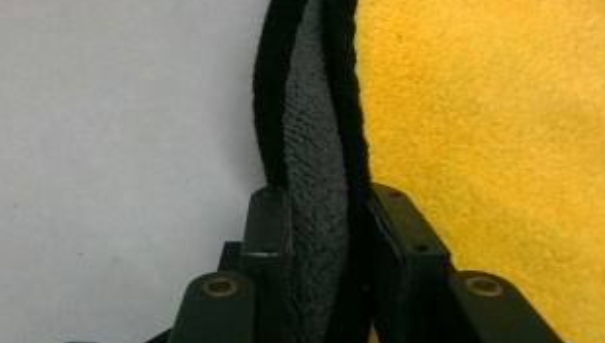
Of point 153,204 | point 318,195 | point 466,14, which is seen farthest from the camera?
point 466,14

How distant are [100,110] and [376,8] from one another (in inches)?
3.45

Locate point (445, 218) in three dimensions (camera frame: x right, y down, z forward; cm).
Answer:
(3.4, 1.1, 10.3)

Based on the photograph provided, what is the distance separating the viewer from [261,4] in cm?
14.9

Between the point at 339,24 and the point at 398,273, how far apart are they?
70 millimetres

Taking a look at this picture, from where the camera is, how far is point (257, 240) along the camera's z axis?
7.4 centimetres

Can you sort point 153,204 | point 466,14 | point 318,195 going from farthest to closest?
point 466,14 > point 153,204 > point 318,195

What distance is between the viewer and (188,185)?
11.8cm

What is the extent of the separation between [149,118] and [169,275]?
0.047 meters

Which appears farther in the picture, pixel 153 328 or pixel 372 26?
pixel 372 26

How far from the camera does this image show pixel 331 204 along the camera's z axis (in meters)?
0.091

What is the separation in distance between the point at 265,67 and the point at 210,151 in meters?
0.034

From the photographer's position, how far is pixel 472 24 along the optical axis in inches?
5.53

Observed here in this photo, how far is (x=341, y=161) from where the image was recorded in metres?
0.096

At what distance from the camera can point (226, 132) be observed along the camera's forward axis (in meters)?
0.127

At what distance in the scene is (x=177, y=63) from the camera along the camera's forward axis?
13.3cm

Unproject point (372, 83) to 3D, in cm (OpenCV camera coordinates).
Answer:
(1.9, -2.4, 12.0)

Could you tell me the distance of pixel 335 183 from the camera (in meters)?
0.094

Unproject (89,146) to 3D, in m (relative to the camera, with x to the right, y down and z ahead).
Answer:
(-0.060, -0.007, 0.117)

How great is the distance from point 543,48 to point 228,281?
13.6cm

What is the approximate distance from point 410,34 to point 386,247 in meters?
0.078

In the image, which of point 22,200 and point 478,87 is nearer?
point 22,200
